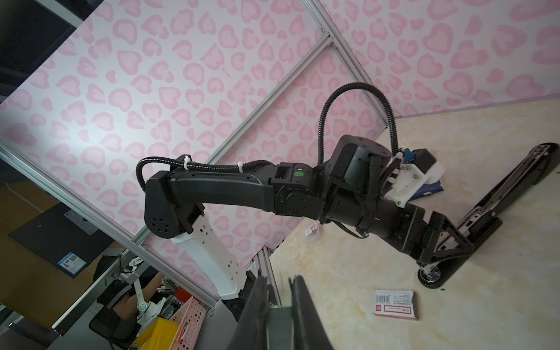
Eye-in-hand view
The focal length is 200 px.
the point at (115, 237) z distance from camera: 68.5 centimetres
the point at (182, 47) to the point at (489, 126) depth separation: 22.0 centimetres
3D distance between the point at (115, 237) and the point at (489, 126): 112.3 centimetres
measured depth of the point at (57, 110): 62.4 centimetres
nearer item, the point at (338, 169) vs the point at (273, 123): The point at (338, 169)
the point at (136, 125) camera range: 67.7 centimetres
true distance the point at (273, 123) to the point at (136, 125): 48.2 centimetres
